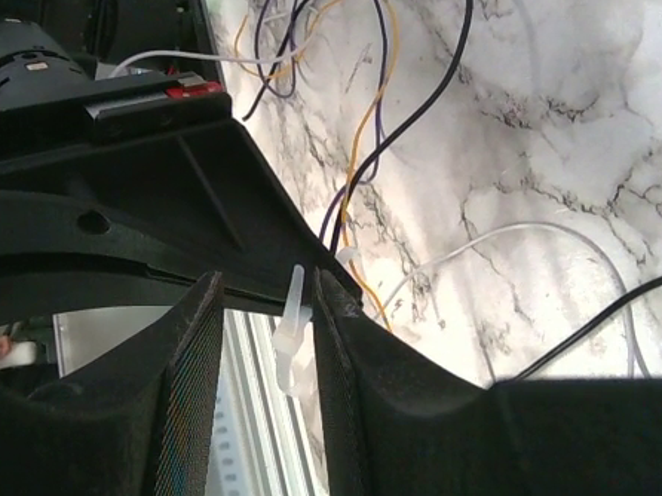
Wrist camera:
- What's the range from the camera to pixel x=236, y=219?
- 7.0 in
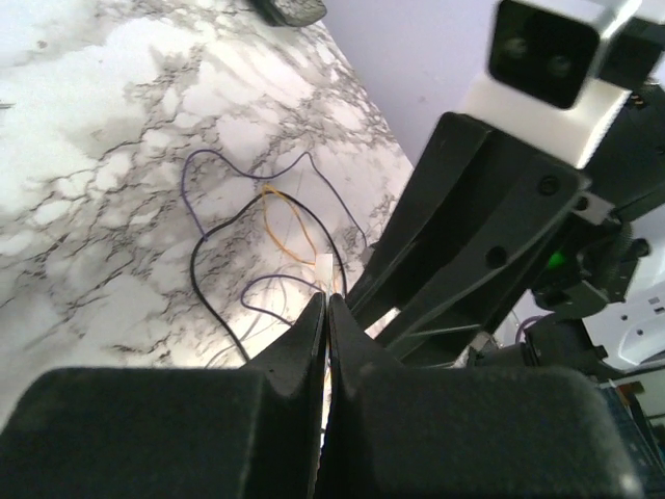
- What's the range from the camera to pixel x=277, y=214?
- 13.3 in
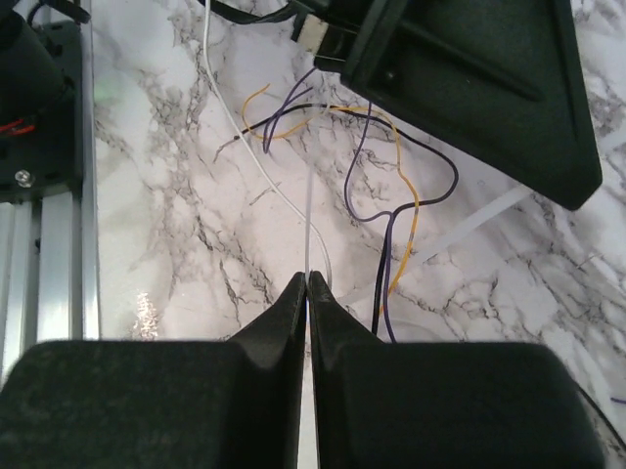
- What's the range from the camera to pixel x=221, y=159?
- 11.6 in
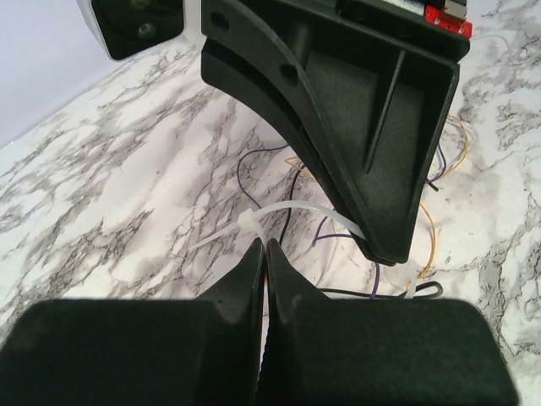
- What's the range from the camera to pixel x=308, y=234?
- 11.3 in
